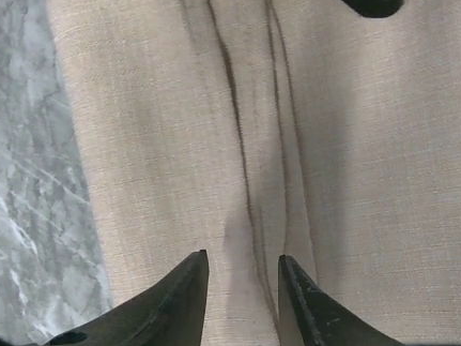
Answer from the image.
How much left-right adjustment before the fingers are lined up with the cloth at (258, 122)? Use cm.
Right 0.5 cm.
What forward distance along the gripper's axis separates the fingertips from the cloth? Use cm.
About 5.0 cm.
